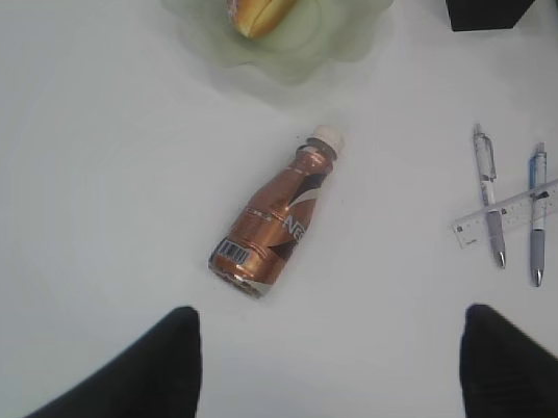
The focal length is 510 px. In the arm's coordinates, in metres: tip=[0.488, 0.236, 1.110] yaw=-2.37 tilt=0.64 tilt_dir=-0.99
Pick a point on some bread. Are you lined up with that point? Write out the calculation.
Bread: pixel (260, 0)
Where the gripper would land if lowered vertically: (269, 344)
Error right in the image ~ -0.021 m
Error up in the image ~ 0.307 m
Image right, in the arm's axes = (cos(yaw), sin(yaw)) = (cos(-2.37), sin(-2.37)) = (-0.717, -0.697)
Image up, in the arm's axes = (-sin(yaw), cos(yaw)) = (0.697, -0.717)
Move = error right * image right + error up * image up = -0.021 * (-0.717, -0.697) + 0.307 * (0.697, -0.717) = (0.229, -0.205) m
Target = tip + move = (0.488, 0.236) + (0.229, -0.205) = (0.717, 0.031) m
Length of the move = sqrt(0.229**2 + (-0.205)**2) = 0.307 m
Lined up (within 0.02 m)? 0.307 >= 0.02, so no
